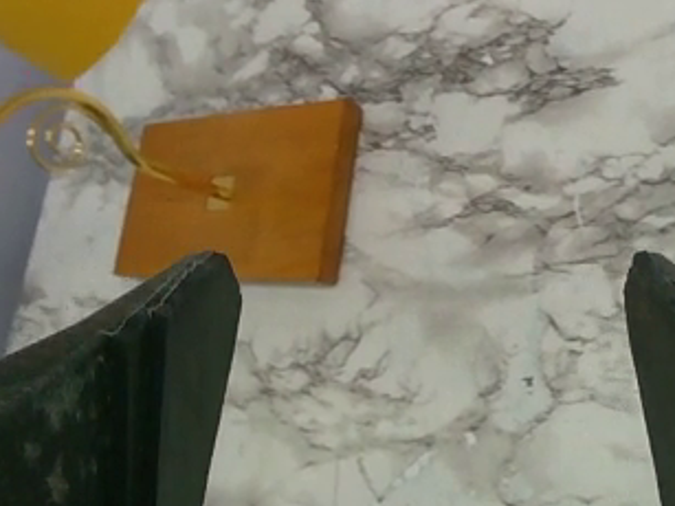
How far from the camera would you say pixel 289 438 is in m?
0.560

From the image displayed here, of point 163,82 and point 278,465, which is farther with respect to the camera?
point 163,82

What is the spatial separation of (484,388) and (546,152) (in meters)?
0.135

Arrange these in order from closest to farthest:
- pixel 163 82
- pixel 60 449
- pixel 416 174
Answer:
pixel 60 449
pixel 416 174
pixel 163 82

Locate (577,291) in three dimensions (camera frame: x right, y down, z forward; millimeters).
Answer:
(126, 20, 446)

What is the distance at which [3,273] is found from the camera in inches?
32.96

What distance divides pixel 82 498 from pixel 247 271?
493 mm

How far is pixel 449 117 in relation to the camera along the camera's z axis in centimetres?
52.5

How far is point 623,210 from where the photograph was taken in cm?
43.7

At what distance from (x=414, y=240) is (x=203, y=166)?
19.1cm

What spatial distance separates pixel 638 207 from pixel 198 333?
0.347m

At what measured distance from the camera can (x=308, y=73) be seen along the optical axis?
619 mm

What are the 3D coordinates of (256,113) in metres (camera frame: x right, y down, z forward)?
(-0.056, -0.099, 0.614)

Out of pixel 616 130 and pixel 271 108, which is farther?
pixel 271 108

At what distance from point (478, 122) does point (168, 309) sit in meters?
0.412

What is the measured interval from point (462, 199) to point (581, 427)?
0.491 feet

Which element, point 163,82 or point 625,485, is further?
point 163,82

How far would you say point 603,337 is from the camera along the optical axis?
1.417ft

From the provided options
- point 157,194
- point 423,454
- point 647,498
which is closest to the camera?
point 647,498

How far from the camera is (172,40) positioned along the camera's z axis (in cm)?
74.1

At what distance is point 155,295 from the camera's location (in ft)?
0.412

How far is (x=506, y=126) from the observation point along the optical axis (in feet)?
1.626

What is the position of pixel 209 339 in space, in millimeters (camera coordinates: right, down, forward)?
(-19, 13, 140)
